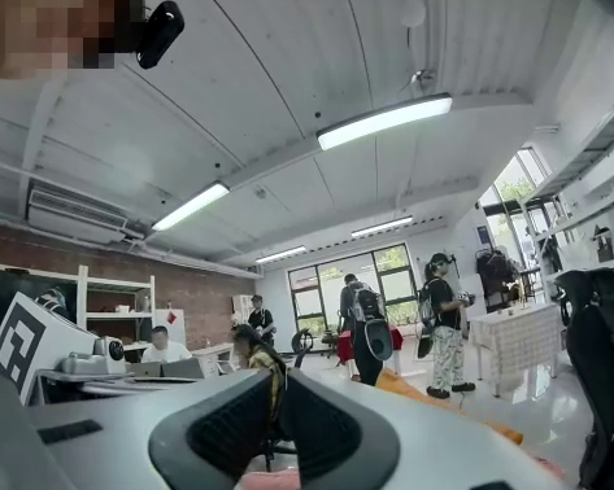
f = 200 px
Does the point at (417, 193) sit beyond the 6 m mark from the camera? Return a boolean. False
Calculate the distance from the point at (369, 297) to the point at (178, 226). 3.1 m
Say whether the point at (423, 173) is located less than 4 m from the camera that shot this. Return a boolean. True
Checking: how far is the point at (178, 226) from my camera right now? 2.9 m
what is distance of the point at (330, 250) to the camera 5.7 m
